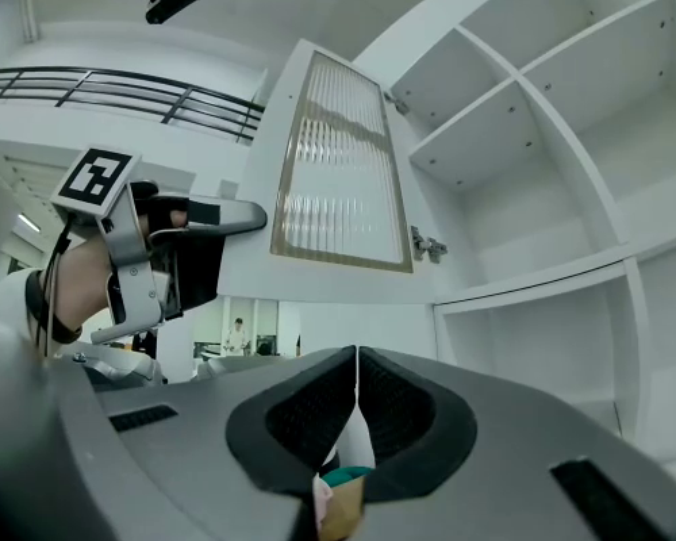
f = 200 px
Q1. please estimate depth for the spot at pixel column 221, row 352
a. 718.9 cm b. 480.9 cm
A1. b

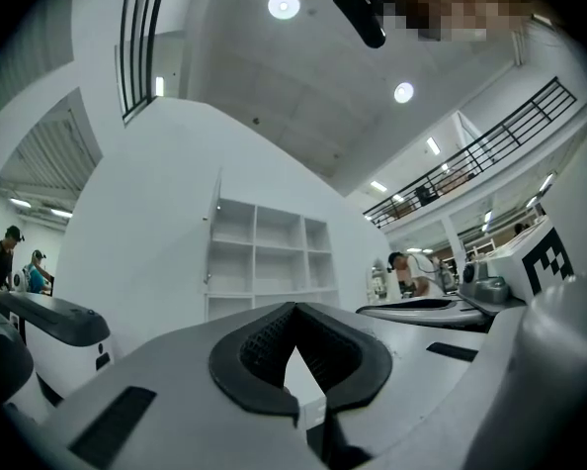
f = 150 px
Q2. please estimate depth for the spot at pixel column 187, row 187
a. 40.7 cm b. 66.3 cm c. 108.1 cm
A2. c

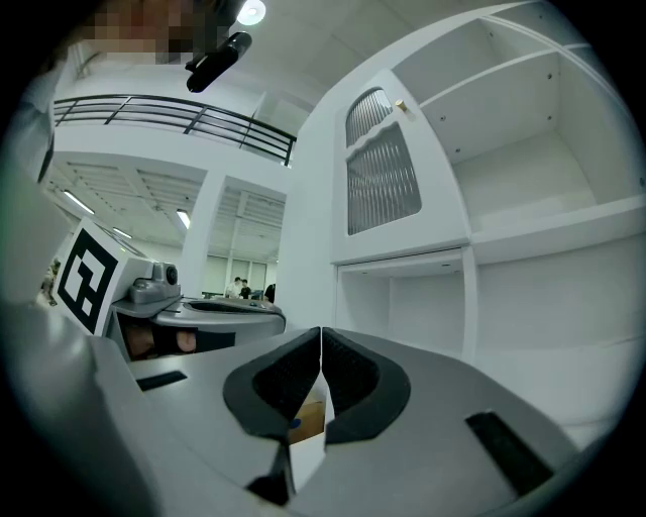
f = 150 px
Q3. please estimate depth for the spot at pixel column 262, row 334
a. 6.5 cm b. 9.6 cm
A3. b

